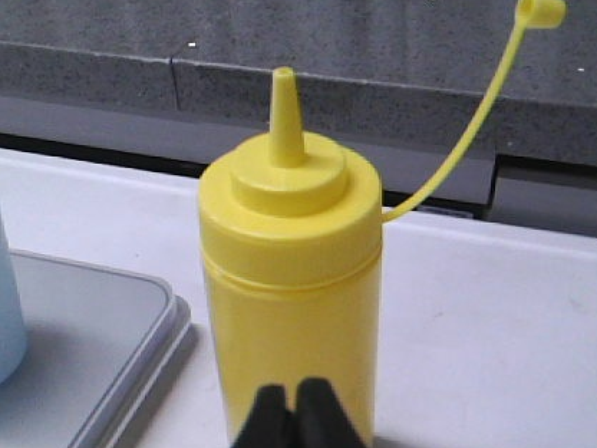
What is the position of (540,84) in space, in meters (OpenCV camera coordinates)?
(0.150, -0.086, 0.443)

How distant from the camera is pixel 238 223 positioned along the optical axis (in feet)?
0.695

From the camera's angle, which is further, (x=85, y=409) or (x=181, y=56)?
(x=181, y=56)

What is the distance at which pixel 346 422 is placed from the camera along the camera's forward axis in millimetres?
97

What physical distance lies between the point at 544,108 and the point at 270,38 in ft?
0.666

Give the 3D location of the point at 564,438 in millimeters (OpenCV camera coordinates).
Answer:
(130, 104, 345)

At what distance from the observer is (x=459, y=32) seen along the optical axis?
51.9 centimetres

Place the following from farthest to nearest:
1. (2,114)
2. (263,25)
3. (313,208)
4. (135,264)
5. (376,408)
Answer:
(2,114), (263,25), (135,264), (376,408), (313,208)

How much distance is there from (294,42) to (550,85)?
7.06 inches

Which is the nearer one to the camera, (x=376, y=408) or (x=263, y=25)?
(x=376, y=408)

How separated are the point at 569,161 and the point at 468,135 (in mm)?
235

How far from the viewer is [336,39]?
1.695 feet

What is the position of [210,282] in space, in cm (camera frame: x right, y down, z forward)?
(-2.9, 1.9, 23.4)

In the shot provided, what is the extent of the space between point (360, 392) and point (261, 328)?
0.184ft

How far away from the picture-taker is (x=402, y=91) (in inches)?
17.73

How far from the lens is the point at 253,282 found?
0.217 meters

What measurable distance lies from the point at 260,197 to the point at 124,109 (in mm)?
366

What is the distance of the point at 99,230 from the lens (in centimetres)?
49.6

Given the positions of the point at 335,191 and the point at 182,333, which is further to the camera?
the point at 182,333

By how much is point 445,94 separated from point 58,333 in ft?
0.875

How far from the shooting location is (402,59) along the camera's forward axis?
1.581 ft

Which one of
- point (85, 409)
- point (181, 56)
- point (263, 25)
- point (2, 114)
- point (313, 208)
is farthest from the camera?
point (2, 114)

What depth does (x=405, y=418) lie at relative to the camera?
35.7 centimetres
